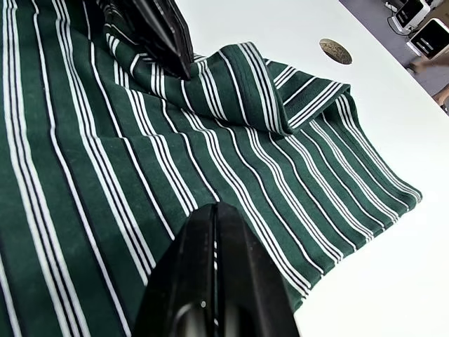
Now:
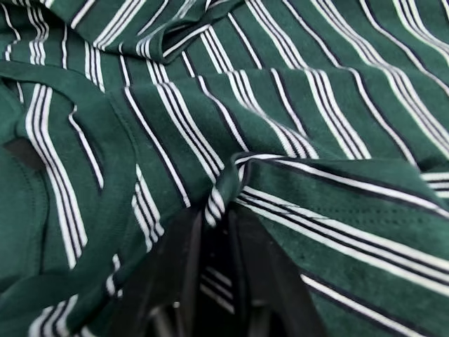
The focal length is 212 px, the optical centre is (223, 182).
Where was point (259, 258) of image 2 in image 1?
on the gripper
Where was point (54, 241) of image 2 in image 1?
out of view
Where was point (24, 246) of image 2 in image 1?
out of view
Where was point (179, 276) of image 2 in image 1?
on the gripper
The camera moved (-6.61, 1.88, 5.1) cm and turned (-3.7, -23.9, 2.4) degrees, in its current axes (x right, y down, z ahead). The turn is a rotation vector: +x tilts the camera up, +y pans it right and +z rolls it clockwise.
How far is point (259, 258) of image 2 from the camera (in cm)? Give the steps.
In image 1: it moves with the camera, so can't triangulate
Estimated depth ≈ 6.5 cm
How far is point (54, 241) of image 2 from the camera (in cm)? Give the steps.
In image 1: out of view, so can't triangulate
Estimated depth ≈ 11.0 cm
